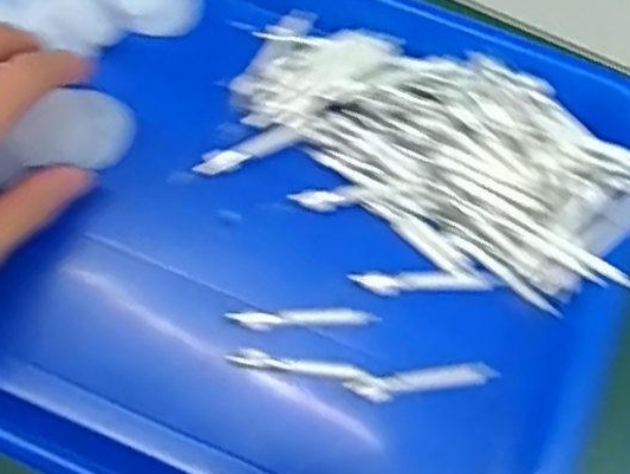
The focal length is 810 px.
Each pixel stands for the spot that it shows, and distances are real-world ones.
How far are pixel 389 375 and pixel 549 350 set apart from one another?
6.5 cm

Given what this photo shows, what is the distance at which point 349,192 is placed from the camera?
353 mm

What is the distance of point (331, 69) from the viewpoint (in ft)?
1.215

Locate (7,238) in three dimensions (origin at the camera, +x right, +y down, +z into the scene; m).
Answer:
(-0.123, 0.001, 0.320)

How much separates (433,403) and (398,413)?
0.015 meters

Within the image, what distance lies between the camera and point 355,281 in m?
0.351

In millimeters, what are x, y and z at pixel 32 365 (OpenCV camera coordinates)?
(-117, 53, 332)

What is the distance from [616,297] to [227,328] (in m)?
0.159

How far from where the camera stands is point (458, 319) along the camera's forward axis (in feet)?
1.132

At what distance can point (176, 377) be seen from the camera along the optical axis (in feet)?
1.117

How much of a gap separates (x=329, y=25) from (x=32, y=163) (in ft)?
0.491

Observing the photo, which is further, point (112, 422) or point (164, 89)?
point (164, 89)

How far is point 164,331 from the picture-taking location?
0.343 metres

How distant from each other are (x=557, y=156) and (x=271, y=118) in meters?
0.124

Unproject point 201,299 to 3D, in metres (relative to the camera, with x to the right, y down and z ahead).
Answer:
(-0.049, 0.027, 0.348)

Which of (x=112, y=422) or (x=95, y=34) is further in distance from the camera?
(x=95, y=34)

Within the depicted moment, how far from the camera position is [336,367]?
343mm

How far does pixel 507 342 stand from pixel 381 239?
0.068m

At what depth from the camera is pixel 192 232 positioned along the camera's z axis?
0.357m

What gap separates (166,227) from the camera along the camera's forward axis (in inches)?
14.03

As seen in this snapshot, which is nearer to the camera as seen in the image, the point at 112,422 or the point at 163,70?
the point at 112,422
